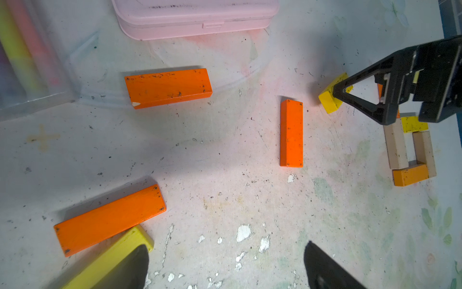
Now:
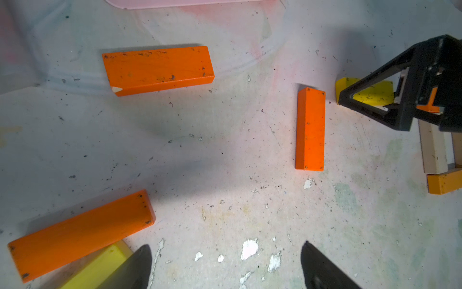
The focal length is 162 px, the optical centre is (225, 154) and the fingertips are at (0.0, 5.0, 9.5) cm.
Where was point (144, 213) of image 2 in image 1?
[159, 201]
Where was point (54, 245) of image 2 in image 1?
[89, 227]
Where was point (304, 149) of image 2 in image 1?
[286, 149]
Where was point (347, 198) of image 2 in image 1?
[324, 190]
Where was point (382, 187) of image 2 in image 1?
[354, 181]
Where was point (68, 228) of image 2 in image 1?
[99, 214]
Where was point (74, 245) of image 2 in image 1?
[104, 227]
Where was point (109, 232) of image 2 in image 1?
[131, 217]
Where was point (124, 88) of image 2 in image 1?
[141, 103]
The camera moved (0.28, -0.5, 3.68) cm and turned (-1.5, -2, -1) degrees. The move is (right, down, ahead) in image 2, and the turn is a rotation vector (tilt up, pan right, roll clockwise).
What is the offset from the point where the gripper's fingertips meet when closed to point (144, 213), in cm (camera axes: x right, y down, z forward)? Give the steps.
Same point in image 1: (159, 201)
Lens distortion: small
Without the rotation = (159, 201) rotated by (1.5, 2, 1) degrees = (165, 195)
Disparity in x = 165 - 144 = 21 px
Pixels from centre = 165 - 225 = -60 px
Depth = (focal length * move right - pixels from centre * move ahead) / disparity = (162 * 0.28 - (-60) * 3.68) / 21 = (45.36 - (-220.8)) / 21 = 266.16 / 21 = 12.7 cm
Right of the camera ~ -6.3 cm
Down from the camera ~ 4.3 cm
From the fingertips = (right, down, depth) - fingertips = (-6.3, 4.3, 12.7) - (0.0, 5.0, 9.5) = (-6.3, -0.7, 3.2) cm
If I closed now, would that point be between the fingertips? no
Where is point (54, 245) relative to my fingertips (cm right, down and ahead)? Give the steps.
Same point in image 1: (89, 227)
Lens distortion: small
Without the rotation = (89, 227) rotated by (1.5, 2, 1) degrees = (99, 218)
Disparity in x = 99 - 54 = 45 px
Pixels from centre = 99 - 225 = -126 px
Depth = (focal length * move right - pixels from centre * move ahead) / disparity = (162 * 0.28 - (-126) * 3.68) / 45 = (45.36 - (-463.68)) / 45 = 509.04 / 45 = 11.3 cm
Right of the camera ~ -12.0 cm
Down from the camera ~ 5.9 cm
From the fingertips = (right, down, depth) - fingertips = (-12.0, 5.9, 11.3) - (0.0, 5.0, 9.5) = (-12.0, 0.9, 1.8) cm
If I closed now, would that point be between the fingertips? no
